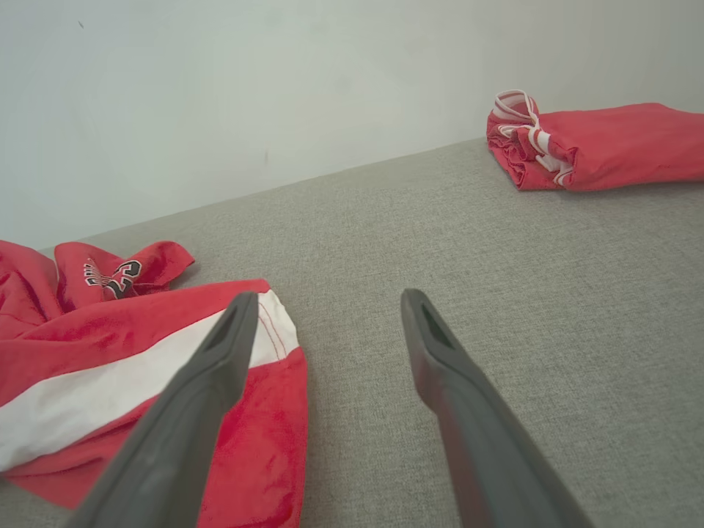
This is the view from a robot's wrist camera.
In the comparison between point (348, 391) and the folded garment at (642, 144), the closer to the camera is point (348, 391).
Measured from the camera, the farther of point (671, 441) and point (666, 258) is point (666, 258).
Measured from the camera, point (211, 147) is 60.5 centimetres away.
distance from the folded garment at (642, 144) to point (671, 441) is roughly 22.1 centimetres
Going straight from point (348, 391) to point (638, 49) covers 70.4 centimetres.
